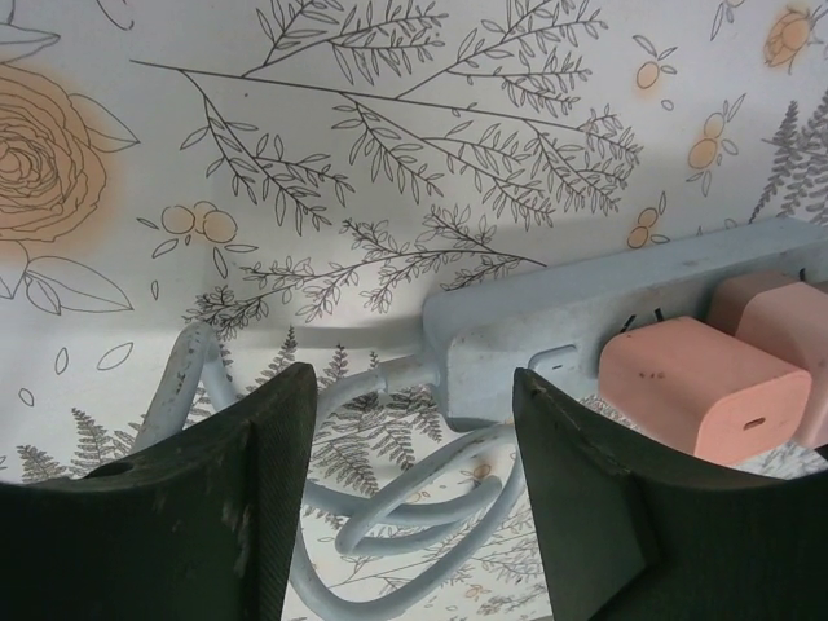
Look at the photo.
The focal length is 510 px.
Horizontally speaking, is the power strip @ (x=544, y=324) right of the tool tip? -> Yes
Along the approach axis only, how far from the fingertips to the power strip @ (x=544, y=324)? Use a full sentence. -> In the pointing direction, the distance still to close between the jaws and the power strip @ (x=544, y=324) is 1.8 cm.
